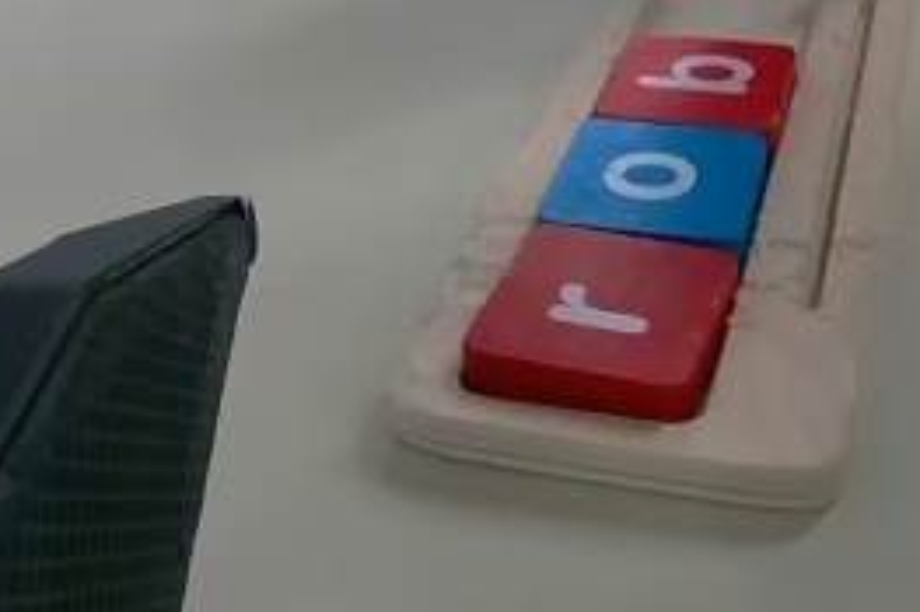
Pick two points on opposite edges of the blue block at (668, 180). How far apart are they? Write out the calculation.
Actual size: about 3.3 cm
Opposite edges: (564, 161), (760, 197)
Size in the image = sqrt((760 - 564)^2 + (197 - 161)^2) = 199 px
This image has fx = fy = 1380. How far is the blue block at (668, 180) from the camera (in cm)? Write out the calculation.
Distance = focal length * actual size / size in the image = 1380 * 3.3 / 199 = 22.9 cm
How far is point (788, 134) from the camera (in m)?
0.240
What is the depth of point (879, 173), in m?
0.231
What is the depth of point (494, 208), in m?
0.224
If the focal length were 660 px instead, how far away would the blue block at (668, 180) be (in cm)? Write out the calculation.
Distance = focal length * actual size / size in the image = 660 * 3.3 / 199 = 10.9 cm
